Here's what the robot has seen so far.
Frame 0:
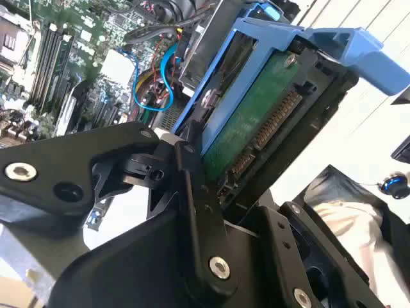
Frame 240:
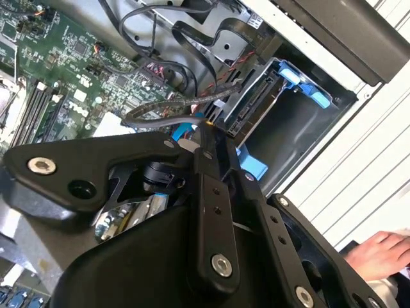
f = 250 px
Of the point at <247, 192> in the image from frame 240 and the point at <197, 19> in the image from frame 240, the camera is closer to the point at <247, 192> in the image from frame 240.
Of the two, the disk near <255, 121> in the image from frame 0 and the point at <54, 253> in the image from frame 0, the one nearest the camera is the point at <54, 253> in the image from frame 0.
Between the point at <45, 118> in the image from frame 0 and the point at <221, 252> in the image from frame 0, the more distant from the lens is the point at <45, 118> in the image from frame 0.
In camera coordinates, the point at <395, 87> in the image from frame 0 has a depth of 0.083 meters.
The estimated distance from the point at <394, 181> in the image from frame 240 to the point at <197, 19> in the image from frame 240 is 0.397 meters.
